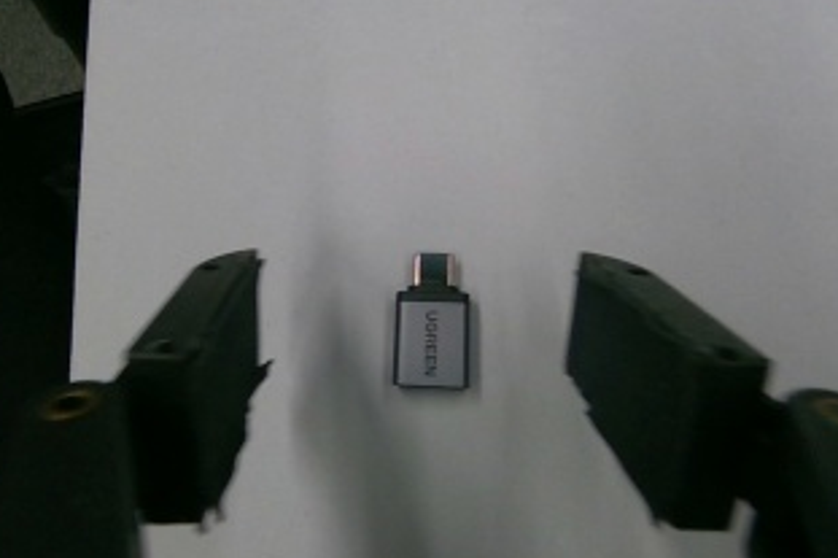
[request] At what distance from the camera does the small grey USB adapter appear? I need it in centimetres.
[reply] Around 11 cm.
